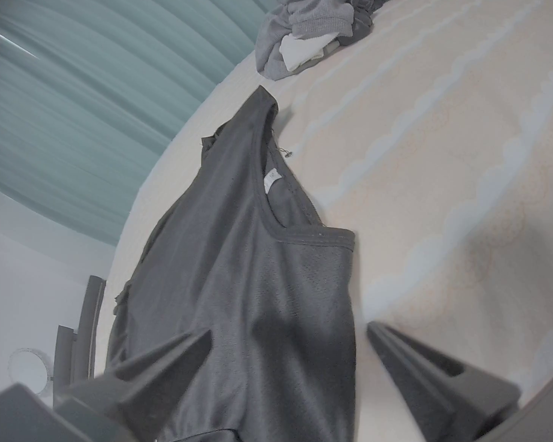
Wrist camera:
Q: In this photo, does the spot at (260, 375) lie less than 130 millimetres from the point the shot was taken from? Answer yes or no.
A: Yes.
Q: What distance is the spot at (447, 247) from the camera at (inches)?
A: 2.9 inches.
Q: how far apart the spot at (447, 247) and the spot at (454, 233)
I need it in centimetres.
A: 0.8 centimetres.
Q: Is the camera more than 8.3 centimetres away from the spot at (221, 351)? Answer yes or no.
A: Yes.
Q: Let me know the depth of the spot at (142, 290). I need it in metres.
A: 0.300 metres.
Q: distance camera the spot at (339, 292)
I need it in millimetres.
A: 95 millimetres.
